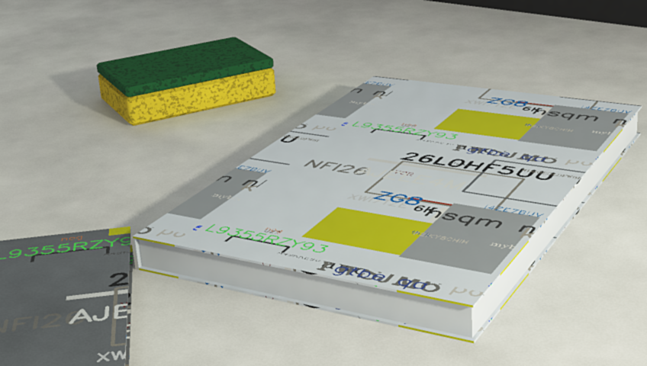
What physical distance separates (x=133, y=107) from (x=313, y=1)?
0.935 feet

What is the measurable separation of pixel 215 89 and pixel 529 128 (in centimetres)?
19.9

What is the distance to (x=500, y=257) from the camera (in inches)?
18.44

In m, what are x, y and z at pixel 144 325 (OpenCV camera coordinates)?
(-0.071, 0.057, 0.468)

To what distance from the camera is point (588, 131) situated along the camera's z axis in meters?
0.589

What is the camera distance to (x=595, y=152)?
0.563 m

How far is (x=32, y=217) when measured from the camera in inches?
22.55

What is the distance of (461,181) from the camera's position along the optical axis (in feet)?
1.773

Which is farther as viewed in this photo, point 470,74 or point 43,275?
point 470,74

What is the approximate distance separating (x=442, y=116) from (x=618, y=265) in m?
0.161

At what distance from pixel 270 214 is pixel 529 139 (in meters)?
0.146

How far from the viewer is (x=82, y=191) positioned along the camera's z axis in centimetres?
59.9

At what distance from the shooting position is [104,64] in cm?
72.0

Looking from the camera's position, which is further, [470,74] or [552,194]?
[470,74]

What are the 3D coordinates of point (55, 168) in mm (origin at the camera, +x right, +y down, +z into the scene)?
(-144, -8, 630)

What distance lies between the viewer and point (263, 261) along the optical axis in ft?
1.566

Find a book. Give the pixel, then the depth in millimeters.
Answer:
[399,203], 522 millimeters

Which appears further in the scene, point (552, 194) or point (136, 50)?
point (136, 50)
